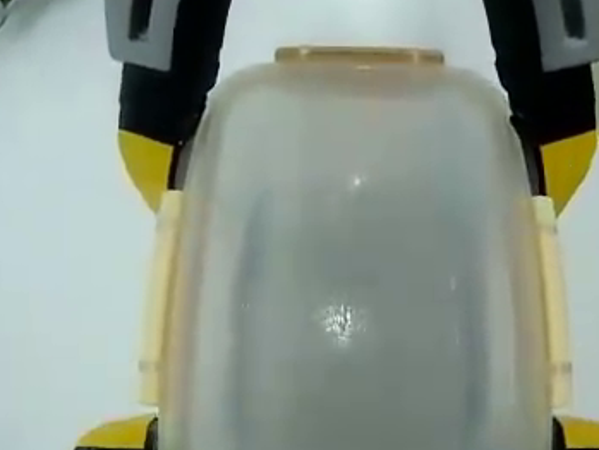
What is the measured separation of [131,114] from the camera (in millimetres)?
99

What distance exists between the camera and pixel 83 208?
0.20 meters

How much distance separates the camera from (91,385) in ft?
0.53

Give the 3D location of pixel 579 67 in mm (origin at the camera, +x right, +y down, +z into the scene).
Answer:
(74, -46, 72)

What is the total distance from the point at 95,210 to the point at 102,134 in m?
0.06

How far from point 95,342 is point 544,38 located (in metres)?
0.23

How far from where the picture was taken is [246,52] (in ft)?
0.76

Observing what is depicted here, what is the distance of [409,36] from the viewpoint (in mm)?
220

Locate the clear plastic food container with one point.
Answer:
(345,335)

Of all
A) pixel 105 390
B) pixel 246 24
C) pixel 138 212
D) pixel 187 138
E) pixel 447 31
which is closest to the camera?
pixel 187 138

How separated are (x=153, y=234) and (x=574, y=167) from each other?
7.62 inches

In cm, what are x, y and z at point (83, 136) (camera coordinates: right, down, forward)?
(-16.1, -6.6, 22.7)

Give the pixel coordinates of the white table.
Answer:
[2,232]

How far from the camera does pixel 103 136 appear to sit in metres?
0.22

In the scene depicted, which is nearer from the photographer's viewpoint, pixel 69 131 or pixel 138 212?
pixel 138 212

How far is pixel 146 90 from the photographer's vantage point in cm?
9.4

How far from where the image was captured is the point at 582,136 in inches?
3.33

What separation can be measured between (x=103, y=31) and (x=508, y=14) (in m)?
0.35

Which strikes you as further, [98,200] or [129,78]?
[98,200]
